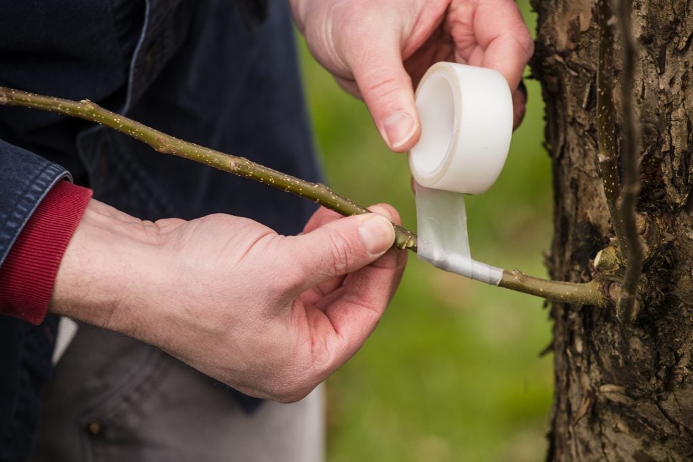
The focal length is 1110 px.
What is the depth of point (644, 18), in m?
0.48
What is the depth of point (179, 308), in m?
0.49
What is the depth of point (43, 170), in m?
0.49
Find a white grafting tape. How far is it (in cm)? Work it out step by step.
Pixel: (457, 157)
Endpoints: (446, 270), (467, 66)
Size in pixels = sqrt((467 - 446)^2 + (270 - 66)^2) = 205 px
Real size: about 9.5 cm
Depth = focal length * real size / size in pixels = 1110 * 9.5 / 205 = 51.4 cm
